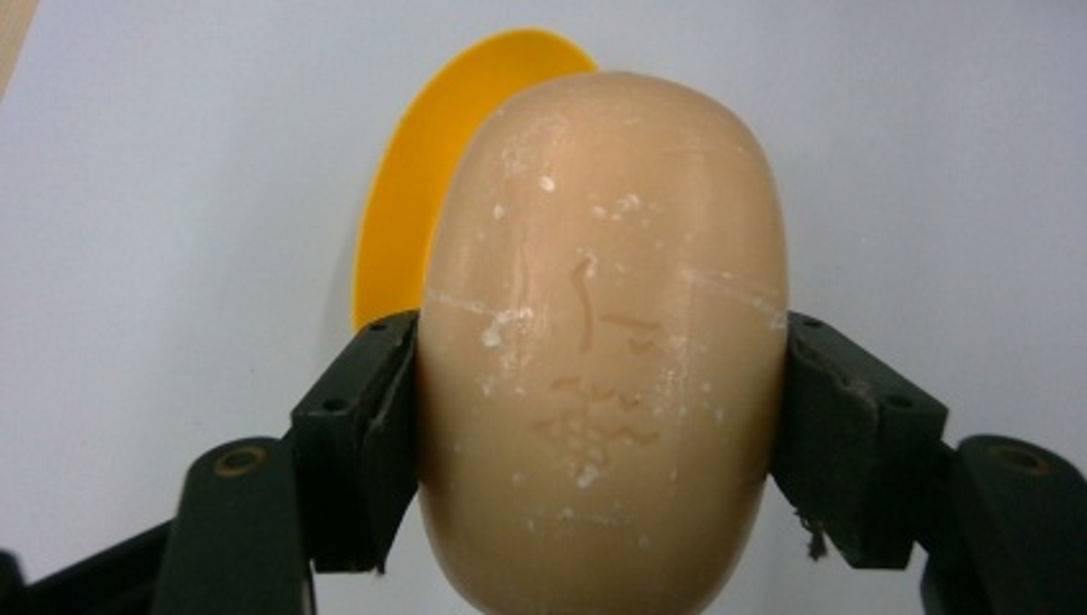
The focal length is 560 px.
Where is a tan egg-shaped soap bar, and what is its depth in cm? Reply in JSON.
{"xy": [601, 316], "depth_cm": 7.3}
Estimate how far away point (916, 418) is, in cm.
6.6
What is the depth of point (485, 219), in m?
0.08
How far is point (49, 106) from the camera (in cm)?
25.1
